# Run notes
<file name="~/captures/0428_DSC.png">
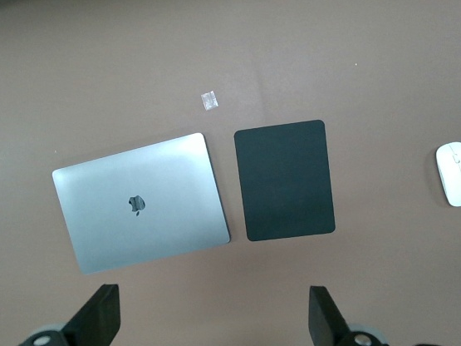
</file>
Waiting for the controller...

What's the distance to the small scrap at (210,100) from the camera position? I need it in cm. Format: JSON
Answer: {"result_cm": 58.5}
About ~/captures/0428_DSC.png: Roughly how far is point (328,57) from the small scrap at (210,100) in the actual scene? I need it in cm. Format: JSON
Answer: {"result_cm": 22.3}
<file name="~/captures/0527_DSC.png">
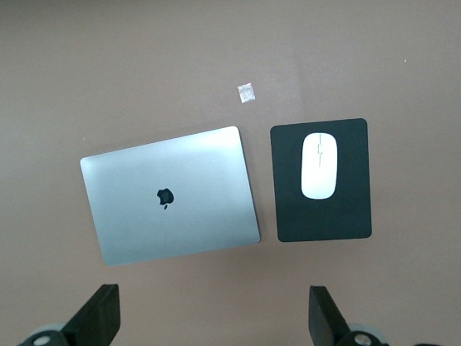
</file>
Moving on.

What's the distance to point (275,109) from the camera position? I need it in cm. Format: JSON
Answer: {"result_cm": 55.3}
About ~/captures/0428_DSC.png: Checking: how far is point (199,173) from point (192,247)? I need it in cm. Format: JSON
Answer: {"result_cm": 14.1}
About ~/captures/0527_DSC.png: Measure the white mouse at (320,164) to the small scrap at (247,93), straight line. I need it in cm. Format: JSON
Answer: {"result_cm": 17.5}
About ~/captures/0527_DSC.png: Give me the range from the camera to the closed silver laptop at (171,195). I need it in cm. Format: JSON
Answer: {"result_cm": 58.0}
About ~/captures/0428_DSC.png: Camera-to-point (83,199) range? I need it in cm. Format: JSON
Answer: {"result_cm": 61.2}
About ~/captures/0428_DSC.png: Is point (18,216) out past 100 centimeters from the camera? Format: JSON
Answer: {"result": false}
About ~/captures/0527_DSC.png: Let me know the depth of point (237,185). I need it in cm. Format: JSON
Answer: {"result_cm": 56.3}
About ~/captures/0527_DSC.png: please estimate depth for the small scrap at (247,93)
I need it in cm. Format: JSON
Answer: {"result_cm": 55.7}
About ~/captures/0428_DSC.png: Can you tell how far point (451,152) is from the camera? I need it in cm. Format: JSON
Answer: {"result_cm": 54.3}
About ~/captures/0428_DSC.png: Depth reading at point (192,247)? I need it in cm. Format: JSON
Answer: {"result_cm": 60.6}
